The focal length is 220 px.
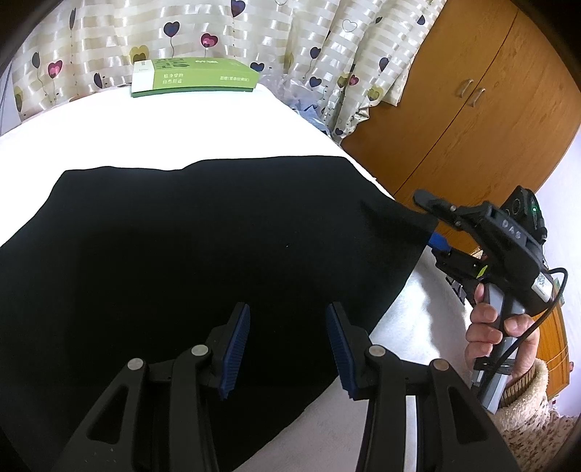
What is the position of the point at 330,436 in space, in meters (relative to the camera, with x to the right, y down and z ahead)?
(0.026, 0.113, 0.096)

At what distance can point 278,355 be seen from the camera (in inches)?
4.72

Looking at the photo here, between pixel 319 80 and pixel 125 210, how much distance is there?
74.2 cm

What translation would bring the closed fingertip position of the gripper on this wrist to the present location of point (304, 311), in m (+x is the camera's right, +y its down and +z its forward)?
(0.011, 0.006, 0.009)

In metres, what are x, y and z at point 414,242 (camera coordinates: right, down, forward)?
(0.133, -0.006, 0.205)

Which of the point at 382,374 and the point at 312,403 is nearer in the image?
the point at 382,374

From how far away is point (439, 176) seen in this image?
586 millimetres

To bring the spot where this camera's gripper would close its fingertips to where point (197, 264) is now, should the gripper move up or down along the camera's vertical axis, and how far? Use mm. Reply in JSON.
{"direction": "up", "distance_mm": 24}

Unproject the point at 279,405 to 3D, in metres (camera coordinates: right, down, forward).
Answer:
(-0.004, 0.088, 0.103)

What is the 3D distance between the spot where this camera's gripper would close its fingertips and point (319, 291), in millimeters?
30

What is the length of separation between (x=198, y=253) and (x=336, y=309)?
0.292 ft

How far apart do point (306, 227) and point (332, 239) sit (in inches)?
0.91

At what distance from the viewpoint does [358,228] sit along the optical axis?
198 mm

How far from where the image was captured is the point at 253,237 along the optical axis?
15.3 cm

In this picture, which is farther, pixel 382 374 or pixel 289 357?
pixel 289 357

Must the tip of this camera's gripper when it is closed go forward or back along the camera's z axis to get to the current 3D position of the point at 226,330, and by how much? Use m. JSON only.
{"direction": "back", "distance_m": 0.040}

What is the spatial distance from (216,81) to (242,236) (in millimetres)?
322

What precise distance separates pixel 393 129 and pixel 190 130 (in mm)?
750

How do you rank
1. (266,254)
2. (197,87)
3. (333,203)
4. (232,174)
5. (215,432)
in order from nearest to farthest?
1. (215,432)
2. (266,254)
3. (232,174)
4. (333,203)
5. (197,87)

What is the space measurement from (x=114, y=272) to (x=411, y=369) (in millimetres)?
160

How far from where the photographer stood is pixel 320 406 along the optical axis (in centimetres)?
10.8

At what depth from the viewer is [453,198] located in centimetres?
56.7

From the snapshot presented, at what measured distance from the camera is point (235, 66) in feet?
1.028

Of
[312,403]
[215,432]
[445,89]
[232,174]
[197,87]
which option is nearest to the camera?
[215,432]

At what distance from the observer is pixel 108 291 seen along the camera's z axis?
99 mm

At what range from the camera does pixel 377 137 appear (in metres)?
0.744

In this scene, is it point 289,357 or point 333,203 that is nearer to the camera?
point 289,357
